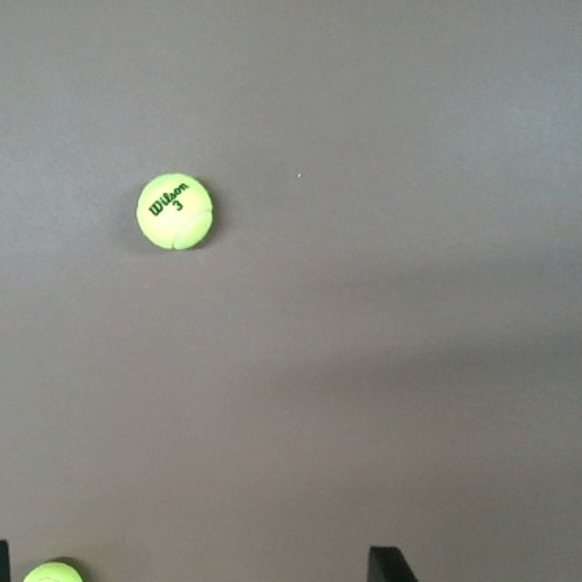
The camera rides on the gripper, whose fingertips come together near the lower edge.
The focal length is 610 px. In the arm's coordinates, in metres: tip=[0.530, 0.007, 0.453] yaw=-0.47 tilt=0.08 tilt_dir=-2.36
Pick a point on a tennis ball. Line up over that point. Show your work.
Tennis ball: at (176, 203)
Spot straight below the gripper: (228, 338)
Gap right in the picture ≈ -0.042 m
Gap up in the picture ≈ 0.130 m
Picture right, in the arm's axes = (cos(yaw), sin(yaw)) = (cos(-0.47), sin(-0.47)) = (0.892, -0.453)
Picture up, in the arm's axes = (-sin(yaw), cos(yaw)) = (0.453, 0.892)
Move = gap right × picture right + gap up × picture up = -0.042 × (0.892, -0.453) + 0.130 × (0.453, 0.892) = (0.021, 0.135) m
Target = tip + move = (0.530, 0.007) + (0.021, 0.135) = (0.551, 0.142) m
Length of the move = √(0.021² + 0.135²) = 0.137 m
Lined up before moving (within 0.02 m)? 0.137 ≥ 0.02, so no
